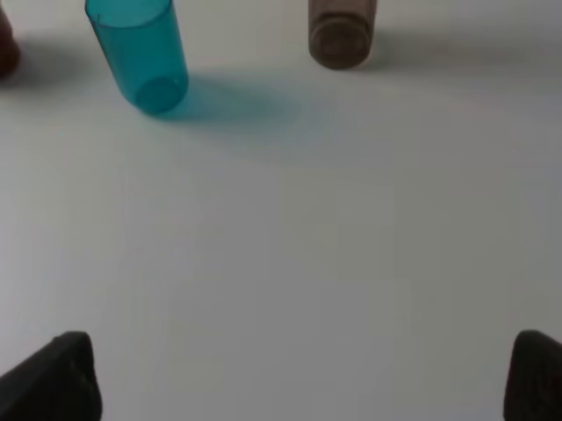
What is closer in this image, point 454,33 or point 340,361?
point 340,361

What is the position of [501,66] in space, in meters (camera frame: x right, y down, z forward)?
(0.176, -0.117, 0.435)

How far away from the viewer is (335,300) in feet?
1.093

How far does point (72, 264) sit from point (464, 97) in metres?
0.311

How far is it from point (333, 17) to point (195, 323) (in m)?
0.243

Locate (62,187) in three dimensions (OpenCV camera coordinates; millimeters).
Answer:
(-154, -17, 377)

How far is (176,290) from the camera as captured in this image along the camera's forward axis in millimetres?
337

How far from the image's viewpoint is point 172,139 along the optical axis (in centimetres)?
39.9

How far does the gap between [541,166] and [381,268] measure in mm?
146

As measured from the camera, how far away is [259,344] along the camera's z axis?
31.9 cm

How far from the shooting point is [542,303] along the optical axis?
333mm

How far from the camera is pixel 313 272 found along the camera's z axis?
34.3 cm

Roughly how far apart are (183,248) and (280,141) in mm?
109

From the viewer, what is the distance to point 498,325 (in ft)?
1.067

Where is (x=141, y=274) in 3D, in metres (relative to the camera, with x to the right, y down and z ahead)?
(-0.090, 0.040, 0.343)

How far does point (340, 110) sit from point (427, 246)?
12.8 cm

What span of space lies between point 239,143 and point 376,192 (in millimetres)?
107

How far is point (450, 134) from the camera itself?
0.400 meters

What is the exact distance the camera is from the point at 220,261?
0.347m
